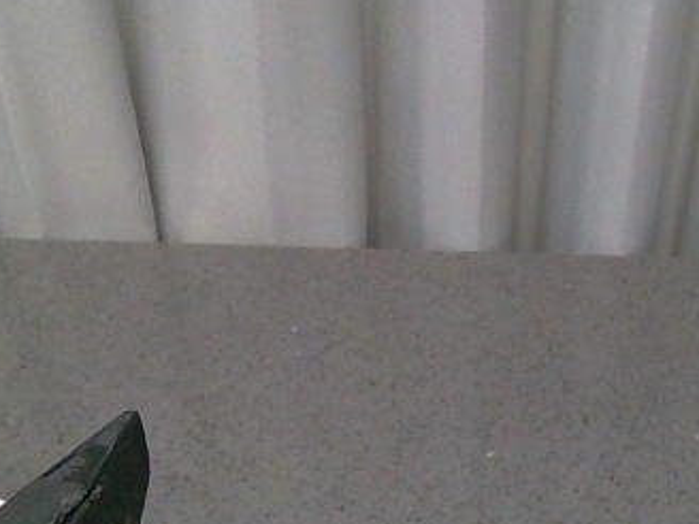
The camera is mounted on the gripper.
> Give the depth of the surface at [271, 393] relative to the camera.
55 cm, roughly.
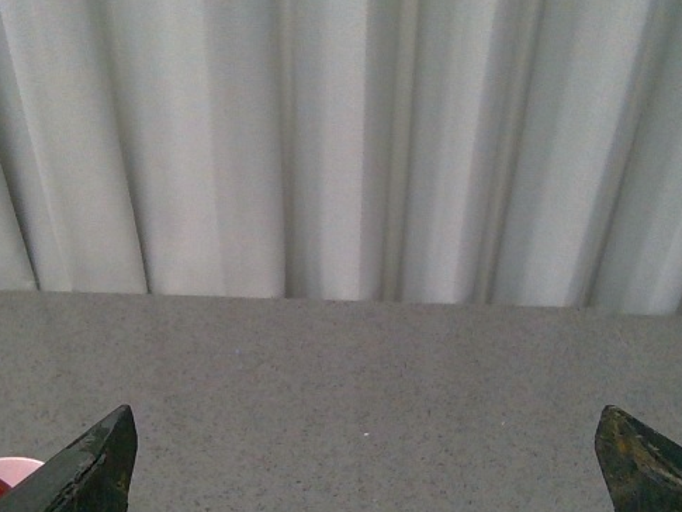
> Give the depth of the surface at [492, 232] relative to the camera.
70 cm, roughly.
